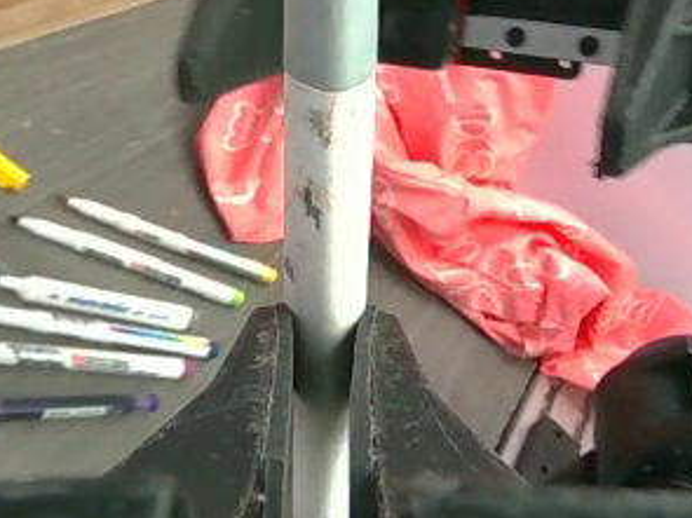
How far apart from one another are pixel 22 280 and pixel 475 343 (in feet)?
1.060

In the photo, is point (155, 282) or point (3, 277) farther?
point (155, 282)

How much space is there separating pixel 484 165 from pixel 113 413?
32.7cm

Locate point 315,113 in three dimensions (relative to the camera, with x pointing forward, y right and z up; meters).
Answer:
(0.121, -0.004, 0.019)

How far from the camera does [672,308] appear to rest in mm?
720

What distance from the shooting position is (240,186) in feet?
1.864

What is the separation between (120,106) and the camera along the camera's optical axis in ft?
1.873

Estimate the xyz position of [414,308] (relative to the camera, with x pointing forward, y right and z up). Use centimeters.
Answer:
(62.5, 4.6, -3.3)

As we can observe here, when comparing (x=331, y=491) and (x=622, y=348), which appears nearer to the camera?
(x=331, y=491)

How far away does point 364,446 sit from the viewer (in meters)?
0.092

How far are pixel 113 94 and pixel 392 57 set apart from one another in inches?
14.04

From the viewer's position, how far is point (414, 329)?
2.008 ft

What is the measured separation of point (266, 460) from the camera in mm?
87

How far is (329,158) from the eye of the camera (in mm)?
124

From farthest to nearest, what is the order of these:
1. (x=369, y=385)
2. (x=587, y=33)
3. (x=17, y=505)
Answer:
(x=587, y=33) > (x=369, y=385) > (x=17, y=505)

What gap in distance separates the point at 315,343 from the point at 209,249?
1.304 feet

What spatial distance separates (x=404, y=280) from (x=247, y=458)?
55.5 cm

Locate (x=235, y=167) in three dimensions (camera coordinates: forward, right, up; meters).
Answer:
(0.570, -0.069, 0.057)

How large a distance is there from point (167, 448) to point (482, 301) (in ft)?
1.846

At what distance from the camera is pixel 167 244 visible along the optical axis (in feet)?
1.682

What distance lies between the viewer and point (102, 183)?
1.699 ft

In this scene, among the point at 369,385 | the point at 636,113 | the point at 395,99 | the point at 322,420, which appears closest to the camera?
the point at 369,385

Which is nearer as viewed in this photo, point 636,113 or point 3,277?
point 636,113
